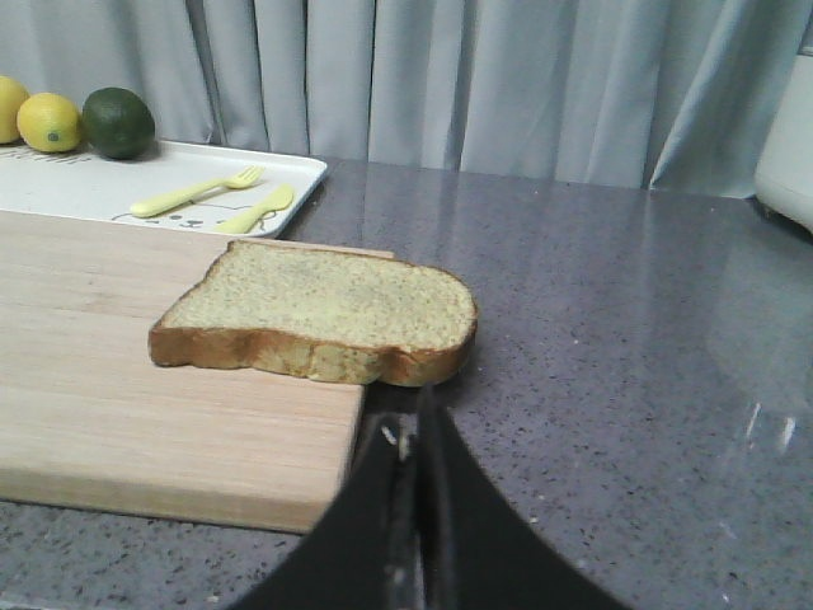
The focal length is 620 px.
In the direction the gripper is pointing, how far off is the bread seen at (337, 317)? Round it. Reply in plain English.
Around 17 centimetres to go.

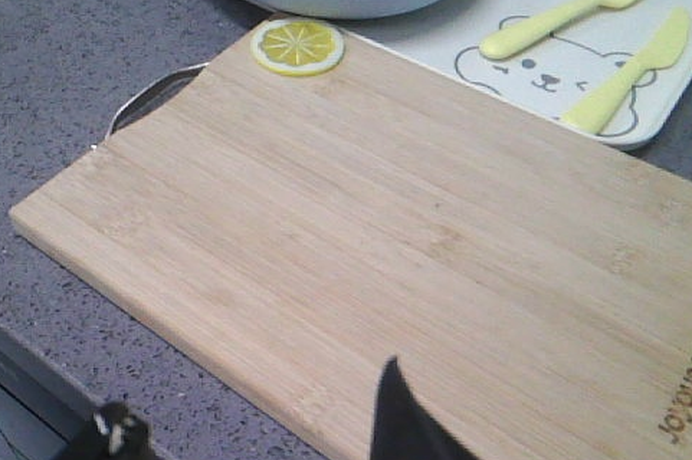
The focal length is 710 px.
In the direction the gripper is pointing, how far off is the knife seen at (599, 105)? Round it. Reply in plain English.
Around 33 centimetres to go.

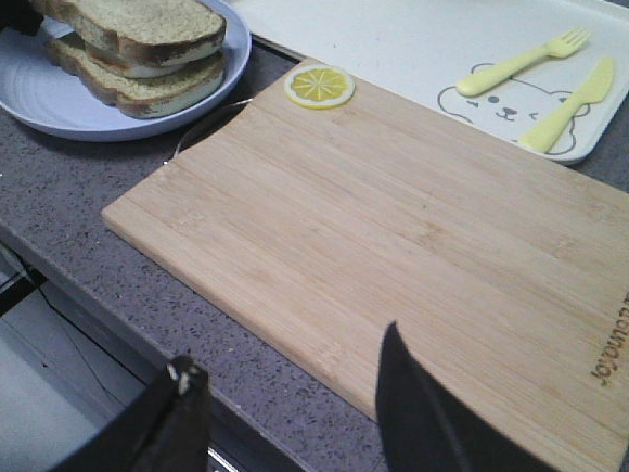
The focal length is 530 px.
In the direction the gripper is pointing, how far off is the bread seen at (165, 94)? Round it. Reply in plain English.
Around 35 centimetres to go.

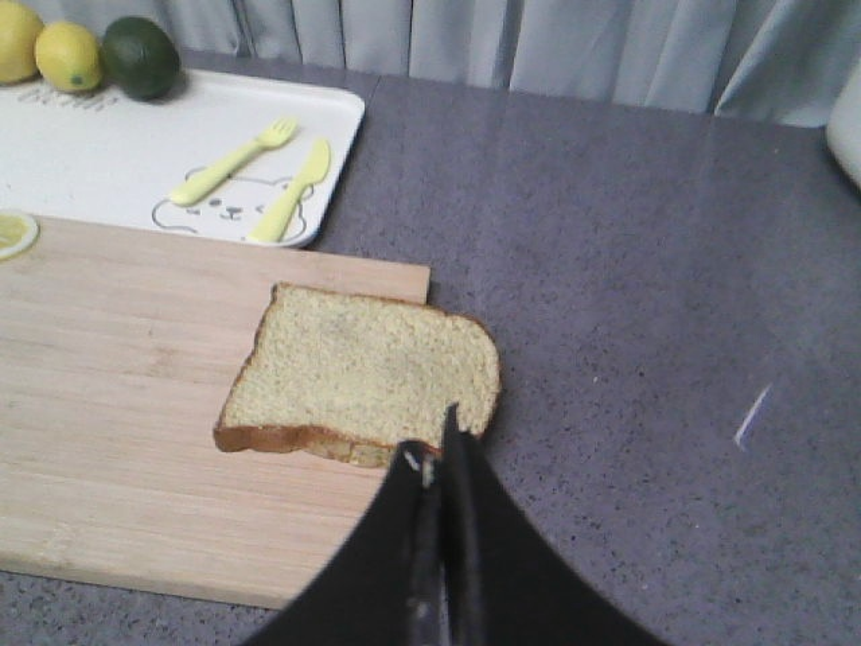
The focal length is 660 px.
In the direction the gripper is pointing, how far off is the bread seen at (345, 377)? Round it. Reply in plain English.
Around 23 centimetres to go.

